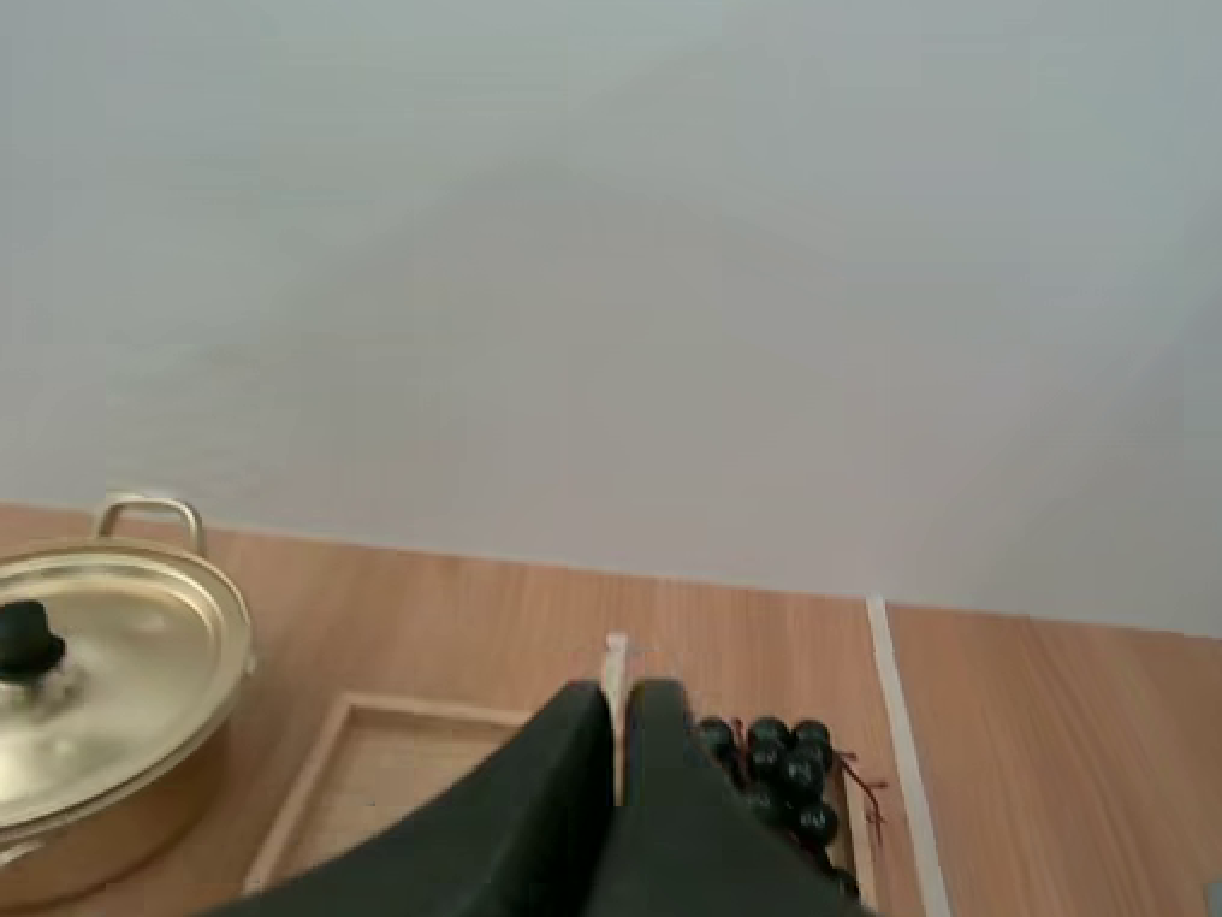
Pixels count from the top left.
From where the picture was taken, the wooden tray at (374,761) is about 17.6 inches away.
